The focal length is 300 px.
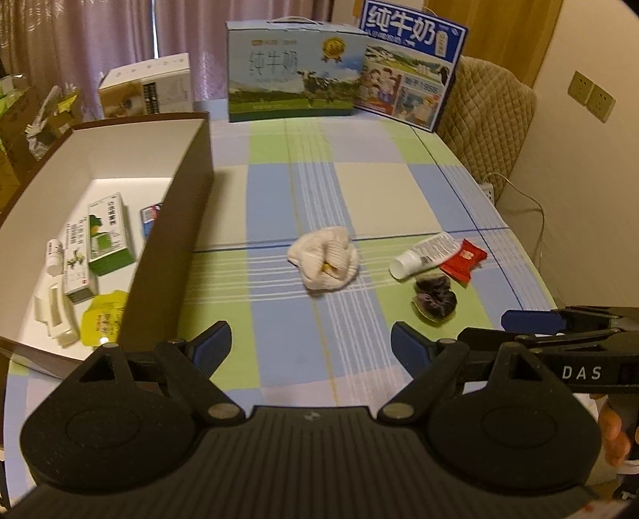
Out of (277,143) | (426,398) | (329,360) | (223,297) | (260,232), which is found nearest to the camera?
(426,398)

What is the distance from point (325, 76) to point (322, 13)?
3.023 feet

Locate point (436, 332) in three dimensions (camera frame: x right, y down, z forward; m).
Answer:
(0.144, 0.092, 0.316)

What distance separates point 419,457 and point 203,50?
1.559m

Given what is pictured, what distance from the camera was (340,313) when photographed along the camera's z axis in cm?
32.2

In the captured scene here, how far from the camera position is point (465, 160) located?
802 mm

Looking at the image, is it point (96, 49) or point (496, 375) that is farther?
point (96, 49)

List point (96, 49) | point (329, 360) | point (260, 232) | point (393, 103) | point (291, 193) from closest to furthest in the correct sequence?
point (329, 360)
point (260, 232)
point (291, 193)
point (393, 103)
point (96, 49)

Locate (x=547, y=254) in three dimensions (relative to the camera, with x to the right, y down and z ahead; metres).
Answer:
(0.775, 0.004, 0.756)

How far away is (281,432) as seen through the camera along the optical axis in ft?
0.179

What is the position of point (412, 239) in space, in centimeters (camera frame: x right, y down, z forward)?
(14.1, -2.0, 40.4)

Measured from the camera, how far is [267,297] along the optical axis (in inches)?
12.76

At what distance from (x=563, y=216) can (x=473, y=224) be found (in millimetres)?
568

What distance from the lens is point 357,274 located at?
14.08 inches

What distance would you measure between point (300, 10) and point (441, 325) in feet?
4.537

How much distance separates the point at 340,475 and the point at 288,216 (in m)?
0.373

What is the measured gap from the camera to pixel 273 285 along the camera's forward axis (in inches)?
13.17

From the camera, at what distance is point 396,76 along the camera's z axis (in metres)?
0.548

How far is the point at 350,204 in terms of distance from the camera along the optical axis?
433 mm

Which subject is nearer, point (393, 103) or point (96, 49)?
point (393, 103)

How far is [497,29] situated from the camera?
0.518 meters

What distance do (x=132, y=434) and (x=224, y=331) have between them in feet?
0.275
